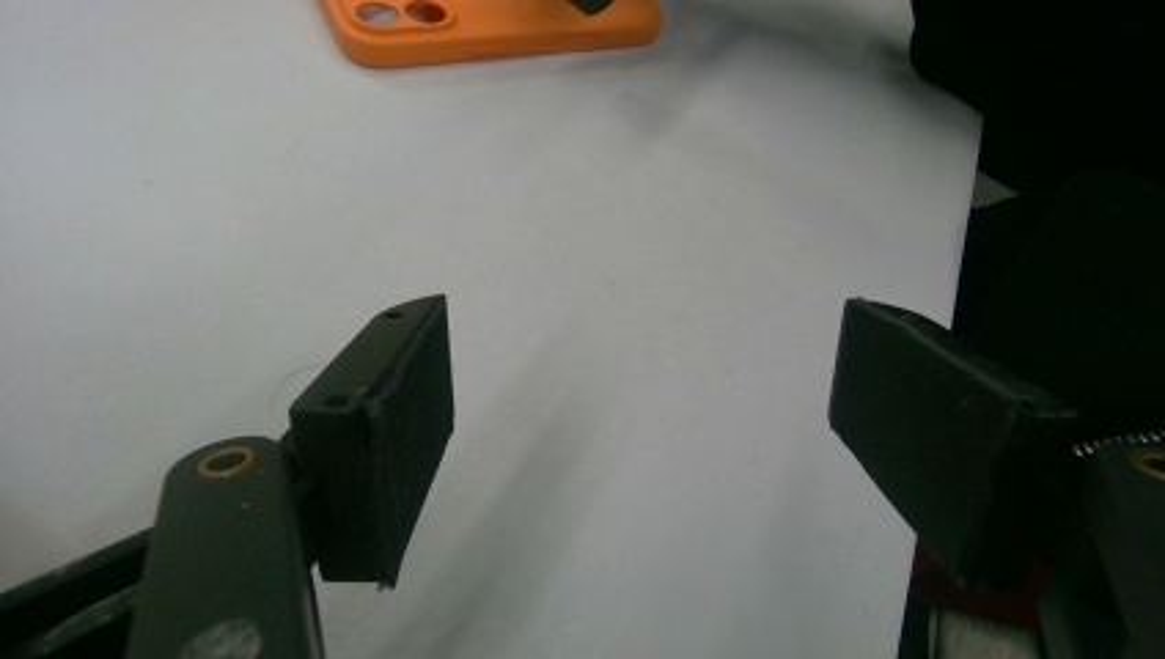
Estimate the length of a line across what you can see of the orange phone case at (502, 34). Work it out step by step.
True size ~ 14.4 cm
Edges: (336, 34), (655, 34)
Apparent size = 655 - 336 = 319 px
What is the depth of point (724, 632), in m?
0.149
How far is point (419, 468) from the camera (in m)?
0.083
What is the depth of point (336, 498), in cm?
6.8
